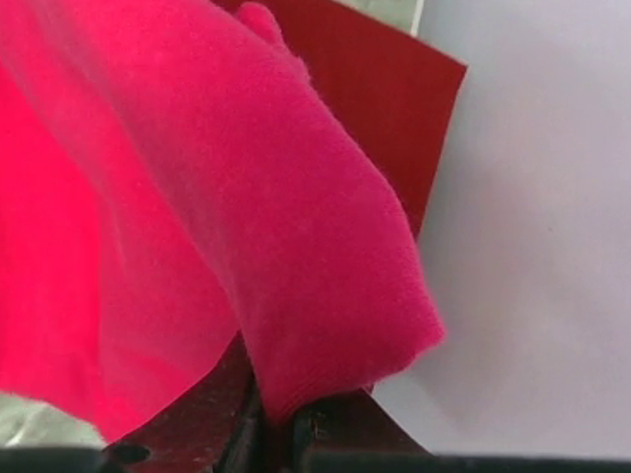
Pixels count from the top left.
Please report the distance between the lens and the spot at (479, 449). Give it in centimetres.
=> Depth: 35.7 cm.
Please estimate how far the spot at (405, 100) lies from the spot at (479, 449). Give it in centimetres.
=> It comes to 19.2 cm.
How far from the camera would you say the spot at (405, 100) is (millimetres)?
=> Depth: 370 mm.
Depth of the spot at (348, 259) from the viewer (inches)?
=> Roughly 4.4 in from the viewpoint.
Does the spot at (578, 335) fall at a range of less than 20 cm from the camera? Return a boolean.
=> false
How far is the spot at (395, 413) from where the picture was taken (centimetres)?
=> Somewhere near 41.7 cm.
